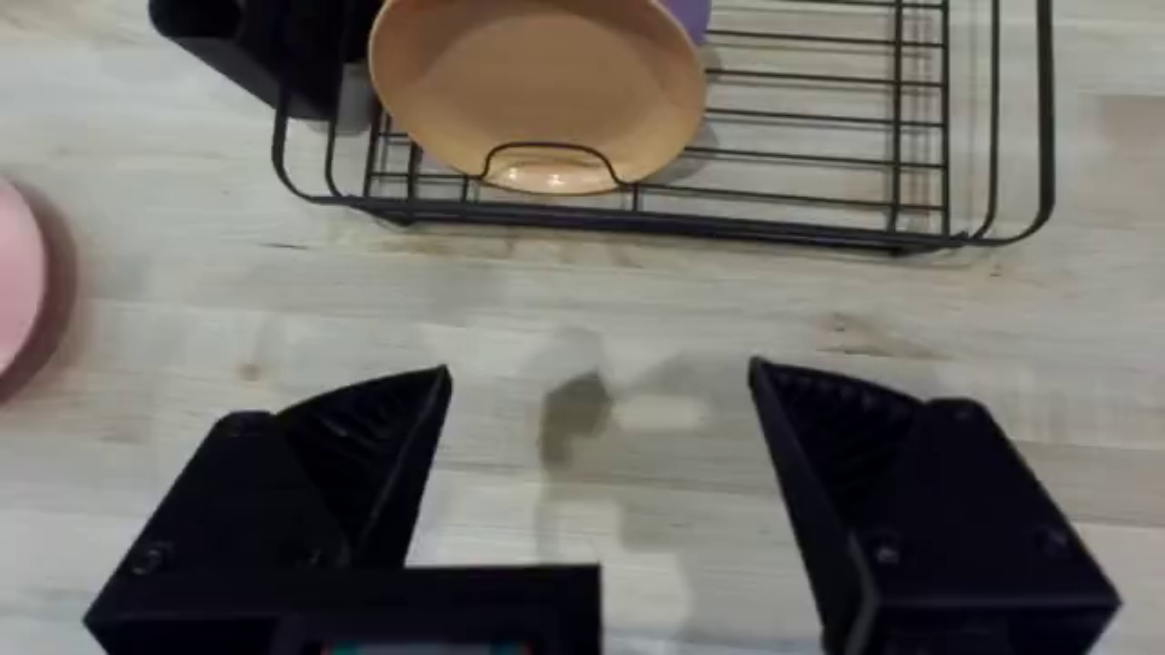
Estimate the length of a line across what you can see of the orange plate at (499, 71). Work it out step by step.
Physical span ≈ 17.2 cm
Edges: (381, 97), (703, 97)
Span in pixels = 703 − 381 = 322 px
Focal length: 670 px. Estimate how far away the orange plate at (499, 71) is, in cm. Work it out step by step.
Distance = focal length × physical span / span in pixels = 670 × 17.2 / 322 = 35.8 cm
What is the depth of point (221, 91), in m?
0.455
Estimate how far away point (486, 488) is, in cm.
40.8
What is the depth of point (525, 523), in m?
0.404
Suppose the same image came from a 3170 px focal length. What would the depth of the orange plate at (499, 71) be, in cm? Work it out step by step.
Distance = focal length × physical span / span in pixels = 3170 × 17.2 / 322 = 169.3 cm
